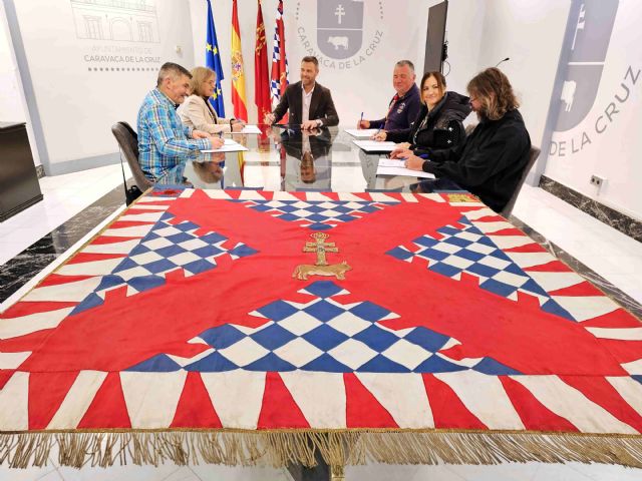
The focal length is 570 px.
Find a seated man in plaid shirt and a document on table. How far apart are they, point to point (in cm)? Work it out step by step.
Seated man in plaid shirt: pixel (168, 125), depth ≈ 317.4 cm
Document on table: pixel (399, 169), depth ≈ 294.3 cm
Offset in the image plane ≈ 128.2 cm
Depth offset = 317.4 - 294.3 = 23.1 cm
Total distance = √(offset in the image plane² + depth offset²) = √(128.2² + 23.1²) = 130.3 cm
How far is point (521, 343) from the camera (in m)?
1.491
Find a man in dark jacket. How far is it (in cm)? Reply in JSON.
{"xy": [485, 144], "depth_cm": 276.2}
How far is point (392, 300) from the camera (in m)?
1.640
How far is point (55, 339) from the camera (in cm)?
147.7
